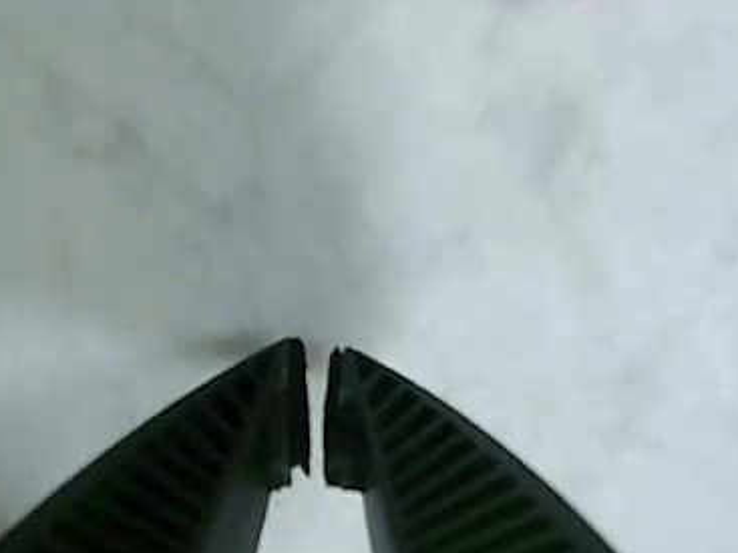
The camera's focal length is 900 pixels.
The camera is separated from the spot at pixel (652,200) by 0.12 meters.
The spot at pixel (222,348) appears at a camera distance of 0.12 meters.
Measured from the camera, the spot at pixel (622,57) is 0.11 meters away.
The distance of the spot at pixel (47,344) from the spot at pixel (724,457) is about 0.10 meters.
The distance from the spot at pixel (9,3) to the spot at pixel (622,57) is 0.07 meters.
